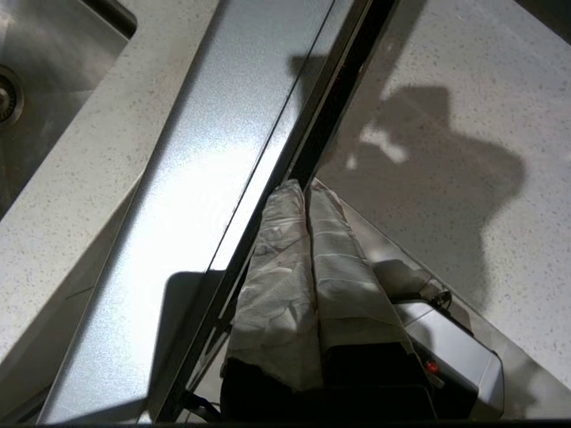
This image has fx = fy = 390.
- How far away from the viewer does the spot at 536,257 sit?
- about 37.0 centimeters
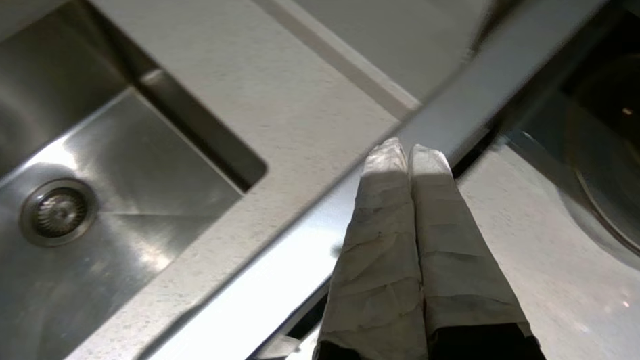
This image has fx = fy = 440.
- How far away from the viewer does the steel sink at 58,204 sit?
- about 77.9 centimeters
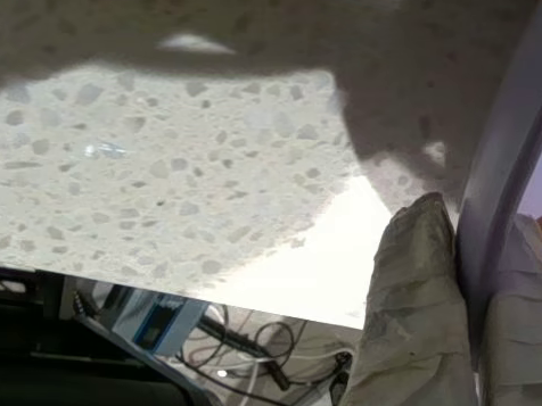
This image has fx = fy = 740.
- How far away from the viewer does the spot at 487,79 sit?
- about 15.3 centimeters
